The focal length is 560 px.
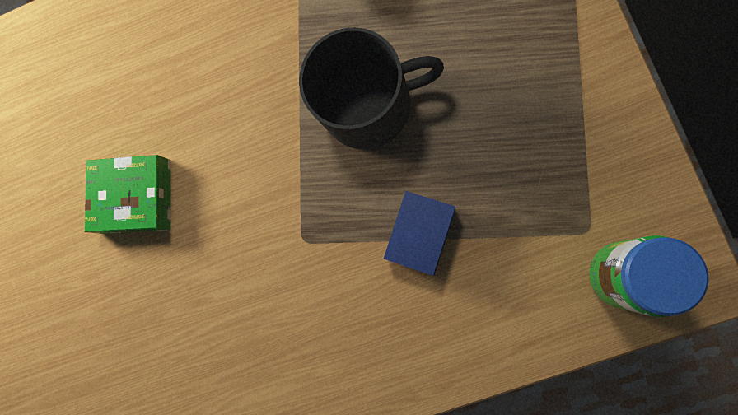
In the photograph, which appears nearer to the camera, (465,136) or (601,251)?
(601,251)

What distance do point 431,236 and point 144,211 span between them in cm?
28.5

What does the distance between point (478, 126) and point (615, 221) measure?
0.500 ft

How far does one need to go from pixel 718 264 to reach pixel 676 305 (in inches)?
5.45

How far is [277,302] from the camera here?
1.826 feet

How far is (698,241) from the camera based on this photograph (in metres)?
0.50

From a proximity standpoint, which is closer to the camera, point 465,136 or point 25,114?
point 465,136

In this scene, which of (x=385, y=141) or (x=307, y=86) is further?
(x=385, y=141)

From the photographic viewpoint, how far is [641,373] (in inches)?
47.84

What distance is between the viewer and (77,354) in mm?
585

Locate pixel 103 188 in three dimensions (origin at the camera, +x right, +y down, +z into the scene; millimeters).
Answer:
(-269, -19, 569)

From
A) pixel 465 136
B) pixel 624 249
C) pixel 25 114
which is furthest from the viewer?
pixel 25 114

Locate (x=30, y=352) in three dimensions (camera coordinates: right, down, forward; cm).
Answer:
(-35.6, 15.3, 59.3)

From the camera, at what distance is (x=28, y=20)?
639 millimetres

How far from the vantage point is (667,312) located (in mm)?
395

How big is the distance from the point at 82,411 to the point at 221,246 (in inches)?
8.74

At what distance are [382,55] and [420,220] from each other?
0.518 ft

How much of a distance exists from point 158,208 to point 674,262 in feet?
1.50

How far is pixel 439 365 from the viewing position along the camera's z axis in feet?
1.72

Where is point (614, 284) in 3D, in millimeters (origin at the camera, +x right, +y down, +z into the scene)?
(186, 59, 428)

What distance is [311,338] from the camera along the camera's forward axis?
0.55 metres

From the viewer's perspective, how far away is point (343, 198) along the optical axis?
1.827 feet

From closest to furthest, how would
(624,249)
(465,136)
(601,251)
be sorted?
1. (624,249)
2. (601,251)
3. (465,136)
